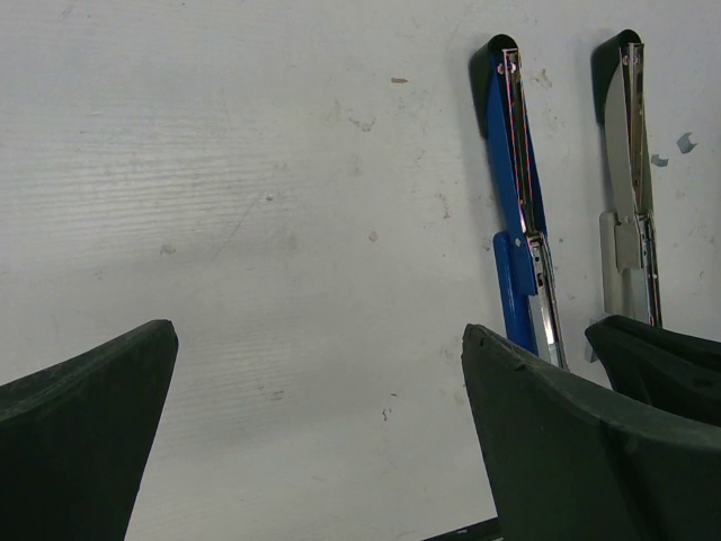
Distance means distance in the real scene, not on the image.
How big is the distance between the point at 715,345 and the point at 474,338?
0.23 m

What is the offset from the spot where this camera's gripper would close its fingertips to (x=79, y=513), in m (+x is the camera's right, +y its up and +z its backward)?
(-0.042, -0.029, 0.058)

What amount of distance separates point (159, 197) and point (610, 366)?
0.30m

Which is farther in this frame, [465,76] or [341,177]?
[465,76]

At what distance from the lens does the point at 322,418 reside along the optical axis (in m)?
0.34

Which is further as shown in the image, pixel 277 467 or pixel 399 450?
pixel 399 450

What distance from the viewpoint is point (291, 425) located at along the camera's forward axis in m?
0.33

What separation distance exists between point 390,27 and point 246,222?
0.550 ft

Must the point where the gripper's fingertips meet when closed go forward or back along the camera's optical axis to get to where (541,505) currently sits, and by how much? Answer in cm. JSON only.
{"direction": "back", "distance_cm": 5.5}

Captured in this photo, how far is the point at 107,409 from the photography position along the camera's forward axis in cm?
10.2

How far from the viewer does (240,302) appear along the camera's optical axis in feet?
1.03

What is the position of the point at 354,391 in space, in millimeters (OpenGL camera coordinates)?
(-5, -87, -348)

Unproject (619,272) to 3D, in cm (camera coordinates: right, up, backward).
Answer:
(21.6, -0.2, -41.9)

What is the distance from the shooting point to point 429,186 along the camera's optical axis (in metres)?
0.36

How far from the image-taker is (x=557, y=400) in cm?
8.8

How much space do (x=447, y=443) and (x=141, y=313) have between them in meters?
0.25

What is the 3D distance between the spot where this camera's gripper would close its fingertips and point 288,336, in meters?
0.18

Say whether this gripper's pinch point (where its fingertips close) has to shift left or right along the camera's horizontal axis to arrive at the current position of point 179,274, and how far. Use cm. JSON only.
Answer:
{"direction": "left", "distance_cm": 9.9}

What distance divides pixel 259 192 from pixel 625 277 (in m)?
0.31

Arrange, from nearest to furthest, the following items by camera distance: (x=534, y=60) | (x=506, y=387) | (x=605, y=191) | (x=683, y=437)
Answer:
(x=683, y=437), (x=506, y=387), (x=534, y=60), (x=605, y=191)

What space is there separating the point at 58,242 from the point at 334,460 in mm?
230

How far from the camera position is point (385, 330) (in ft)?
1.16

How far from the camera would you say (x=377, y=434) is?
35.8 centimetres

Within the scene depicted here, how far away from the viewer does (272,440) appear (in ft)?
1.08

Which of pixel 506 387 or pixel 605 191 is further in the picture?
pixel 605 191

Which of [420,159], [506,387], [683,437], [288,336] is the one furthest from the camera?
[420,159]

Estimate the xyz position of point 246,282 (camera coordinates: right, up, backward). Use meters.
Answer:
(-0.075, -0.008, -0.313)
